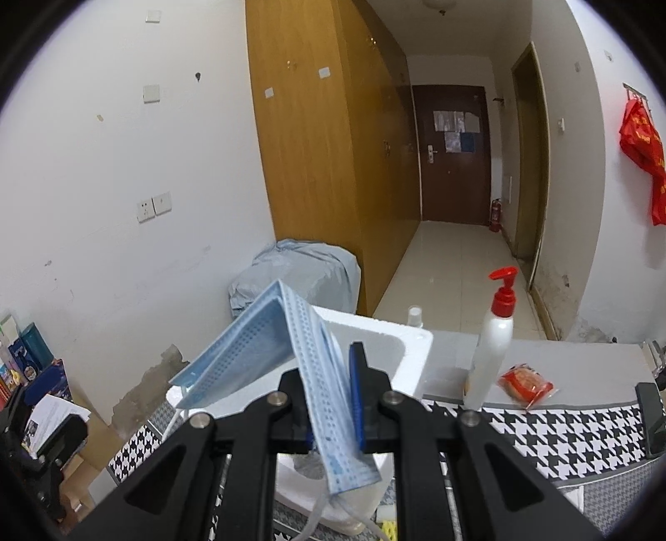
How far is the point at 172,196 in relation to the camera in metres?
0.913

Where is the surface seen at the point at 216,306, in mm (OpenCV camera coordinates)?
(-611, 120, 1235)

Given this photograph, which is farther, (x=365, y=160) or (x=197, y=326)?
(x=365, y=160)

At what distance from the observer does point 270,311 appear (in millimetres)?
107

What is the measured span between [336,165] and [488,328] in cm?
119.0

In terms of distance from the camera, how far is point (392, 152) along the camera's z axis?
1.845 meters

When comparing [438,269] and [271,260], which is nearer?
[271,260]

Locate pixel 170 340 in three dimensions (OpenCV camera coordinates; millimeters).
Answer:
(-752, 266, 987)

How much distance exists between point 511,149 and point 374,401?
317.4 centimetres

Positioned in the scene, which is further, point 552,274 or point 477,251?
point 477,251

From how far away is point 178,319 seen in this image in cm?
102.5

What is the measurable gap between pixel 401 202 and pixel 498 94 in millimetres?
2227

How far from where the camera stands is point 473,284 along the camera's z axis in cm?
190.8

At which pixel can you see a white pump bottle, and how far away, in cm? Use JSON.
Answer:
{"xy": [491, 337], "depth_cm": 23.2}

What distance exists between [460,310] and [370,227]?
87.4cm

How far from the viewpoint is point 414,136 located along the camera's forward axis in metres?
2.859

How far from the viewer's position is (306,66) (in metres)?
0.974

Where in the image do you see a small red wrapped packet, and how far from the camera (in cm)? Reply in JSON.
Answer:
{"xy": [526, 384], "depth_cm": 26.4}

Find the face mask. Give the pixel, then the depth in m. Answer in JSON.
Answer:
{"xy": [267, 349], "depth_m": 0.120}

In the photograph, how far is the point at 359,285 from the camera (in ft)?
5.000
